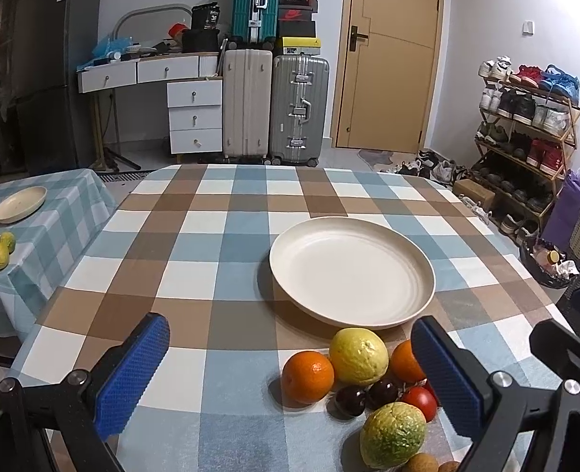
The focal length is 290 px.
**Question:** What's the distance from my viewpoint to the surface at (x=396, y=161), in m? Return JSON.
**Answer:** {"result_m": 2.310}

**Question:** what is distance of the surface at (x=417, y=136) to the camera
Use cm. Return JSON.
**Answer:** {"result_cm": 247.0}

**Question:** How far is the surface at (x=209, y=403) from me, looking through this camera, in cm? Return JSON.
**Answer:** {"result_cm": 20.3}

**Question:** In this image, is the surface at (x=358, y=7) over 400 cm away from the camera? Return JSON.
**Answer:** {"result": false}

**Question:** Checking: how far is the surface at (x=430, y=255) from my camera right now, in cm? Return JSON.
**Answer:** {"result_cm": 39.9}

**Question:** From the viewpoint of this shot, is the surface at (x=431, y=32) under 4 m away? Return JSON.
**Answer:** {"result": true}

